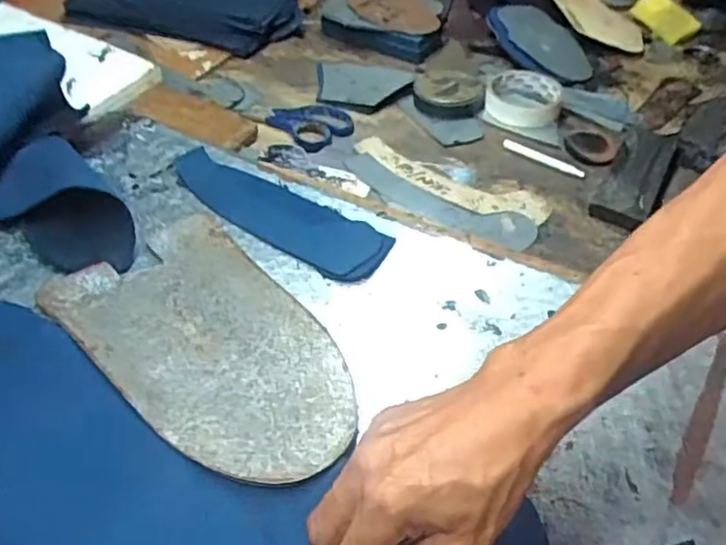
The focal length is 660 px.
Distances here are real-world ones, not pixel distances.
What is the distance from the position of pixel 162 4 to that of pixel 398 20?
306 millimetres

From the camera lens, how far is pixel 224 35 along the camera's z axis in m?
0.824

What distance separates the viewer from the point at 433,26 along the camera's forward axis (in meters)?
0.857

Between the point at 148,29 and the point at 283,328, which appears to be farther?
the point at 148,29

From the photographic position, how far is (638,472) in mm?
405

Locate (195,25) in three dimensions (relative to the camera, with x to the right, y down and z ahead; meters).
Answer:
(-0.210, -0.309, 0.829)

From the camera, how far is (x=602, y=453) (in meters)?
0.413

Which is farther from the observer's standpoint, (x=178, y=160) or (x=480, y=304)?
(x=178, y=160)

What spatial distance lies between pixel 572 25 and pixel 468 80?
8.45 inches

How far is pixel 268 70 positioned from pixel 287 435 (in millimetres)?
531

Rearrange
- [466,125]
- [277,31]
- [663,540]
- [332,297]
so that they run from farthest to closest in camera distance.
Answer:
[277,31], [466,125], [332,297], [663,540]

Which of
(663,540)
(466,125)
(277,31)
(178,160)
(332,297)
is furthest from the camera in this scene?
(277,31)

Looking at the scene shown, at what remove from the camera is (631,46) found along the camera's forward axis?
88.7cm

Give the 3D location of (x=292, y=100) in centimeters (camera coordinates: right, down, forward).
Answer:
(-8.2, -20.0, 76.8)

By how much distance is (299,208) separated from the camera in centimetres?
58.5

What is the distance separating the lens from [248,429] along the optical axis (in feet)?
1.395

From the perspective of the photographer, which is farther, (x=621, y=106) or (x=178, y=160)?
(x=621, y=106)

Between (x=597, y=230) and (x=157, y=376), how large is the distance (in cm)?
40.0

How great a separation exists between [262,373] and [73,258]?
0.204 meters

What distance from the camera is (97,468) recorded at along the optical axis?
39.9 cm

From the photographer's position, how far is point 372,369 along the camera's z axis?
1.516ft

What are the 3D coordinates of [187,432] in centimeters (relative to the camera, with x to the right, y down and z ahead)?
(-11.2, 10.2, 42.3)
